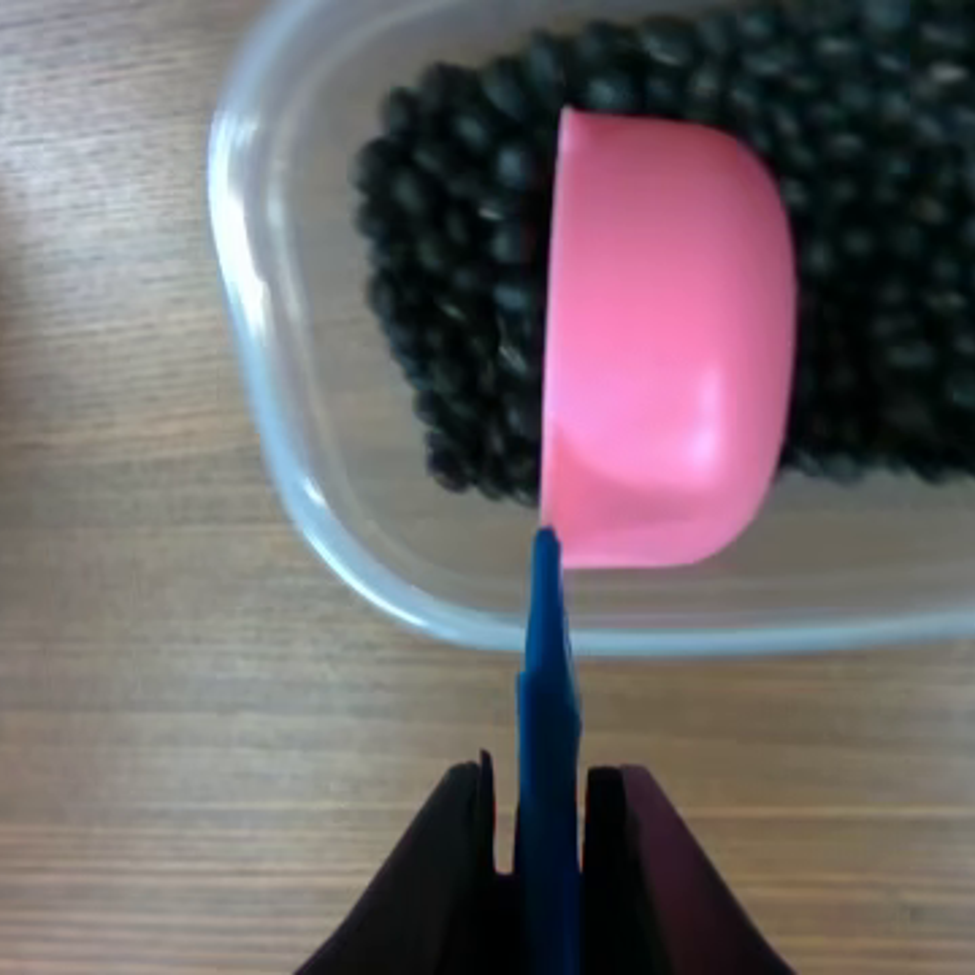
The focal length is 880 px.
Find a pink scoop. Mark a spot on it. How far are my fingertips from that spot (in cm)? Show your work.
Where the fingertips would meet: pixel (552, 808), depth ≈ 9.5 cm
Pink scoop: pixel (675, 293), depth ≈ 14.6 cm
Forward = object depth − fingertip depth = 14.6 − 9.5 = 5.1 cm
Right of the fingertips ≈ 2.0 cm
Down from the fingertips ≈ -6.7 cm
Straight-line distance = √(forward² + right² + down²) = √(5.1² + 2.0² + (-6.7)²) = 8.7 cm
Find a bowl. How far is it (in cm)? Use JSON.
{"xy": [892, 559], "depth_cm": 22.2}
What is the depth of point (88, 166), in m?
0.213
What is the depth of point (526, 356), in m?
0.175
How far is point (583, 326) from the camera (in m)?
0.146
